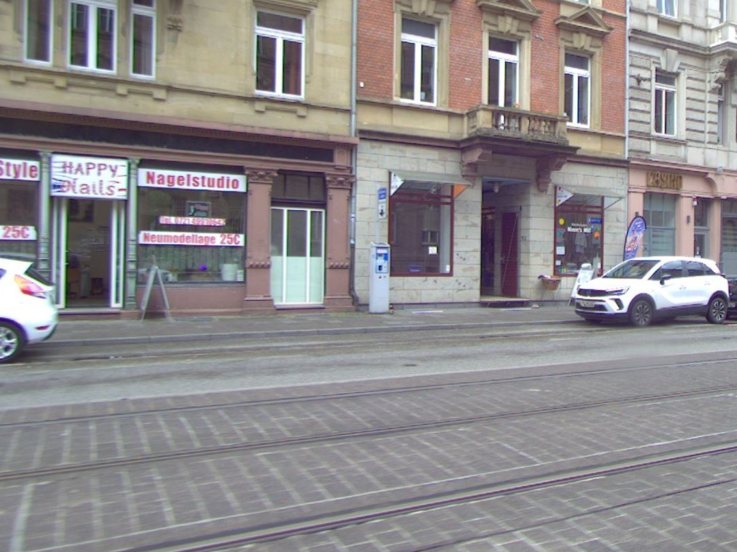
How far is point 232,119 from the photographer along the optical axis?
15.8 m

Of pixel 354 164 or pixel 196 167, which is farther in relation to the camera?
pixel 354 164

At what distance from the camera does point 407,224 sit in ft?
73.6

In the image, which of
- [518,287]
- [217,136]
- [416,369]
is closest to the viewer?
[416,369]

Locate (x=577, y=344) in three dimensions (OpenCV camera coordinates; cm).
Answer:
(347, 111, 1083)

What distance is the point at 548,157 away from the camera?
59.7 feet

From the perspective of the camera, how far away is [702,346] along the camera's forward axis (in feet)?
32.8

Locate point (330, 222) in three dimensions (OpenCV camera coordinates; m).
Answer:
(-0.88, -1.25, 16.68)

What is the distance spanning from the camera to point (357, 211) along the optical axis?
16885mm

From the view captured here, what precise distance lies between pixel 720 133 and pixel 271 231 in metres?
15.9

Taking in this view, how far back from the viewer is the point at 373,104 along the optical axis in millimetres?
17026

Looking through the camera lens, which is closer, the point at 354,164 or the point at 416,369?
the point at 416,369

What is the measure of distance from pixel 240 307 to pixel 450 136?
6.80 meters

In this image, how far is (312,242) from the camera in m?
16.8

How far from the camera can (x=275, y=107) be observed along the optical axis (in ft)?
53.0

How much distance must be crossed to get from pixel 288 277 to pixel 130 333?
4852 millimetres

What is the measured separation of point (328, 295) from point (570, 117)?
9.19 meters

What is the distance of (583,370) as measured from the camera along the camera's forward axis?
791 cm

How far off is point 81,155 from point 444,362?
9.39 meters

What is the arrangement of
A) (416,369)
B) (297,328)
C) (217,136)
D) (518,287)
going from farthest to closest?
(518,287)
(217,136)
(297,328)
(416,369)

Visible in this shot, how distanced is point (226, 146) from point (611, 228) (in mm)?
11561

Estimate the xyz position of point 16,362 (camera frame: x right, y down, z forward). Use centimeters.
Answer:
(-464, 110, 984)
